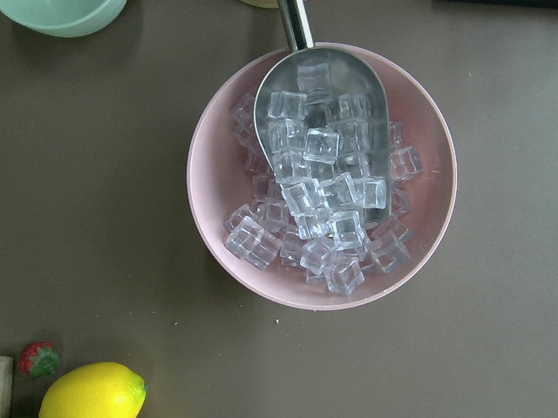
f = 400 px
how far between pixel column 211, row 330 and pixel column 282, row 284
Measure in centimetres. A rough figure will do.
11cm
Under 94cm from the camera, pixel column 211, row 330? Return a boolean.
True
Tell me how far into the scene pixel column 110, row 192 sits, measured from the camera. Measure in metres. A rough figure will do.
0.40m
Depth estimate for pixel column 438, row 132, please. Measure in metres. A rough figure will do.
0.31m
